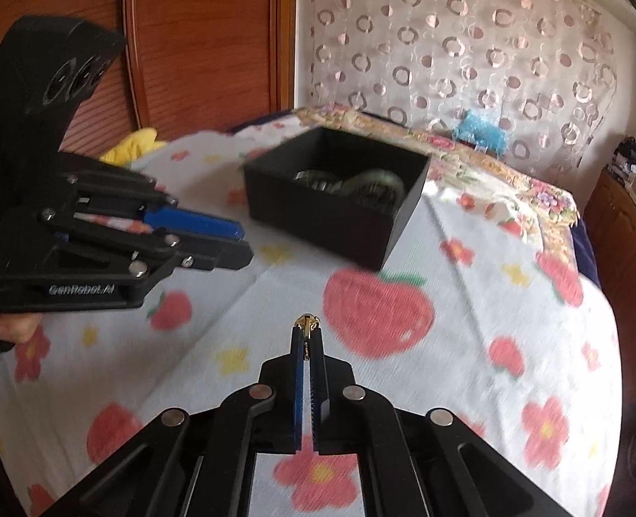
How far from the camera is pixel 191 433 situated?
0.206ft

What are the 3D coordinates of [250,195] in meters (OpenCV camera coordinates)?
(-0.057, -0.053, 0.228)

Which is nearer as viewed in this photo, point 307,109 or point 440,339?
point 440,339

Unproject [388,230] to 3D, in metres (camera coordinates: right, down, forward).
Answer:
(0.046, -0.018, 0.177)

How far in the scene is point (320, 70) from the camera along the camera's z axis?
1851 mm

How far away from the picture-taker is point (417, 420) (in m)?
0.07

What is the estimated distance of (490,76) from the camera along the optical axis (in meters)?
1.28

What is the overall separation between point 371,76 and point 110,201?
83.83 inches

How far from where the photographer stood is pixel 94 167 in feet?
0.40

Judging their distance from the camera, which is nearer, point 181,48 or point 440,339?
point 440,339

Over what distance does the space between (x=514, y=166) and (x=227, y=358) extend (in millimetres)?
2094

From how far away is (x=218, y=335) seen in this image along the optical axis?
16.4 centimetres

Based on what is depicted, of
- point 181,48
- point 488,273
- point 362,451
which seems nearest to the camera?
point 362,451

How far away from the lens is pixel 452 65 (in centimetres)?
137.3

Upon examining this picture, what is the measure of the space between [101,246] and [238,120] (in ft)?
3.93

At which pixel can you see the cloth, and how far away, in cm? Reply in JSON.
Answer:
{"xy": [467, 357], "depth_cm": 15.8}

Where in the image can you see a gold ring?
[307,321]

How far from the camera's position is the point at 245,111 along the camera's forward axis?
1.10m

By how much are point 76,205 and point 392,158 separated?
268 mm
